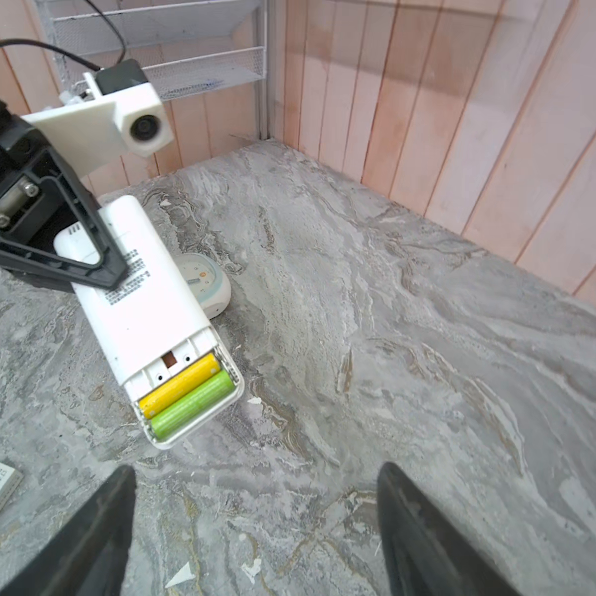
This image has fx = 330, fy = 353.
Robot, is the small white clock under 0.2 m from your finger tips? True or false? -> false
